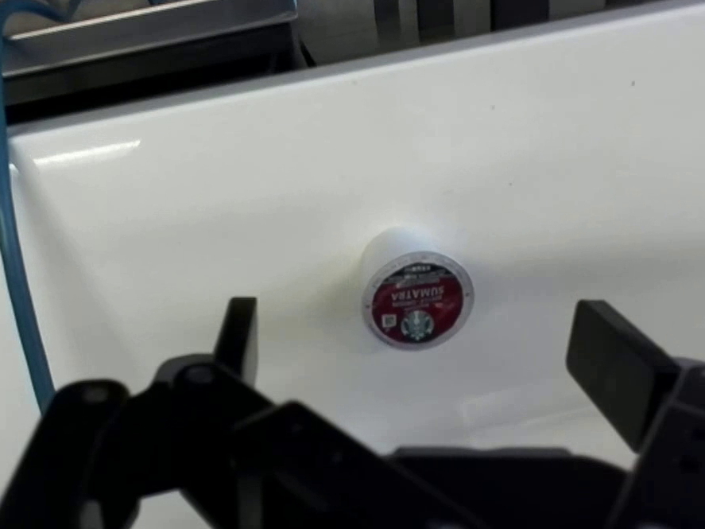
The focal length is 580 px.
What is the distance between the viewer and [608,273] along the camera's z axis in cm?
32.0

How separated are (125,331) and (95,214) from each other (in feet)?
0.220

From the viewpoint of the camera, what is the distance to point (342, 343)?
12.63 inches

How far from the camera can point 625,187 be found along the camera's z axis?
30.2 cm

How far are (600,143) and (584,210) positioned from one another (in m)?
0.033

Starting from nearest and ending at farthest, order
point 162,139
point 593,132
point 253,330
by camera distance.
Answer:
point 253,330 → point 162,139 → point 593,132

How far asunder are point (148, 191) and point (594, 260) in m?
0.230

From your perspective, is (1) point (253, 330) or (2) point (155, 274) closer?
(1) point (253, 330)

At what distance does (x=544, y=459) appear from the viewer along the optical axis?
9.8 cm

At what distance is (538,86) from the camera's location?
0.908 ft

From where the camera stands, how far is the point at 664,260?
0.320 meters

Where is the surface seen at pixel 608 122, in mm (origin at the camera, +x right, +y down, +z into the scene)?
(120, -67, 287)

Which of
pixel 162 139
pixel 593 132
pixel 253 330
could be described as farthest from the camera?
pixel 593 132

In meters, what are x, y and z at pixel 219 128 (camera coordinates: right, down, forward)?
(-0.062, -0.064, 0.268)

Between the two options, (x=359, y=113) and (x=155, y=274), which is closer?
(x=359, y=113)

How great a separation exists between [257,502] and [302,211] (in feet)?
0.665

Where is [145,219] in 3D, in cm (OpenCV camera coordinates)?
(-10.3, -2.3, 28.2)

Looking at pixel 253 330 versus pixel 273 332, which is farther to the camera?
pixel 273 332

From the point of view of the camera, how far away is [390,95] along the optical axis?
0.887 ft

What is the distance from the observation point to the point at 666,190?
304mm

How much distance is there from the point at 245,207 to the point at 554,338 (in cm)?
18.4

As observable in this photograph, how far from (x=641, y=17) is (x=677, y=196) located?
0.090 meters

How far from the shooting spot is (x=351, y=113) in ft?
0.891
